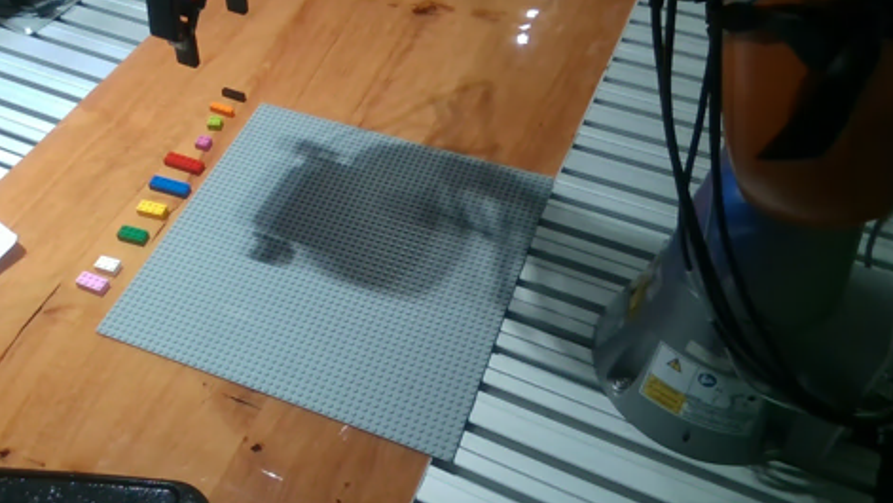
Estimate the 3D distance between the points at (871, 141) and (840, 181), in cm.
2.7
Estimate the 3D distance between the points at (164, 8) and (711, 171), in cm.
44.9
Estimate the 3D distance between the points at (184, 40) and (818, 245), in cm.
52.1
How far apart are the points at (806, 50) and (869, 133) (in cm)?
5.7
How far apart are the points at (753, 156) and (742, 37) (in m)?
0.070
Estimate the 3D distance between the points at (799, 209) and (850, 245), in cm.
4.0
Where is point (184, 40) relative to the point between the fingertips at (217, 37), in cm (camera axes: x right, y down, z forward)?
-2.1, 1.6, -6.0
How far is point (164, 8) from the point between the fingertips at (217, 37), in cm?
10.4
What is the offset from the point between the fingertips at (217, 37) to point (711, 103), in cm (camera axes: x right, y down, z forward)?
34.6, 10.2, -29.5
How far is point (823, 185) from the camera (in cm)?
49.5
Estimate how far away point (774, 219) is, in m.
0.526
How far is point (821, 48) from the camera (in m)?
0.471
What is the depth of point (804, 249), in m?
0.533
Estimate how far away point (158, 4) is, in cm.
73.6
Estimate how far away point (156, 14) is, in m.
0.746
